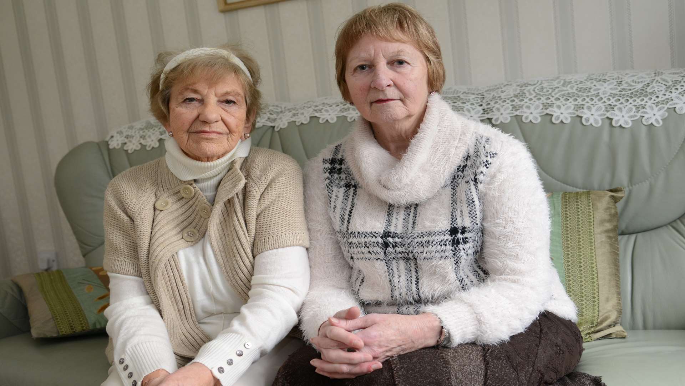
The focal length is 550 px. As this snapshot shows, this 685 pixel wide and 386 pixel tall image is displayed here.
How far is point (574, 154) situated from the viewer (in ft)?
5.38

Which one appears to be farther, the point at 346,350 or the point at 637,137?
the point at 637,137

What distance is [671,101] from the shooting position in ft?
5.20

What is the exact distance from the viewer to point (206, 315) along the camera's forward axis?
1384mm

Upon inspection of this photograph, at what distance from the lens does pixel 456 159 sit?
1.26 metres

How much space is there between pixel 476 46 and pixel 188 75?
1155 millimetres

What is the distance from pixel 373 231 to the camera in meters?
1.32

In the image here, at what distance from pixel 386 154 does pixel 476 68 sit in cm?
89

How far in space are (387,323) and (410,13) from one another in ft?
2.39

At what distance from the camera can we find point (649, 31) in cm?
189

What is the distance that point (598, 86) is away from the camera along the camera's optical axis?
5.49ft

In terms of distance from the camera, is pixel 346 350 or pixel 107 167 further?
pixel 107 167

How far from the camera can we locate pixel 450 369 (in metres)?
1.03

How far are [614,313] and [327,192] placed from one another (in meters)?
0.84

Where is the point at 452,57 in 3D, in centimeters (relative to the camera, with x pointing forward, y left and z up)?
(209, -42, 52)

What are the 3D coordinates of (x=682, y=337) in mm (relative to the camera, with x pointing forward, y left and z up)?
(1422, -884, -375)

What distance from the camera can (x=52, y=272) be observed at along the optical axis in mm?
1864

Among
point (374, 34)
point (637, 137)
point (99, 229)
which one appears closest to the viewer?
point (374, 34)

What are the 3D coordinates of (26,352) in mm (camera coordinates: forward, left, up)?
(1664, 960, -486)

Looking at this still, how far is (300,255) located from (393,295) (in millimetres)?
246

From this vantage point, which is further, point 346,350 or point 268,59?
point 268,59

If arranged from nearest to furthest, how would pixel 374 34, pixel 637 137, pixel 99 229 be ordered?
pixel 374 34, pixel 637 137, pixel 99 229

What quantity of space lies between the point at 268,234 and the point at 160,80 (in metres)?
0.51
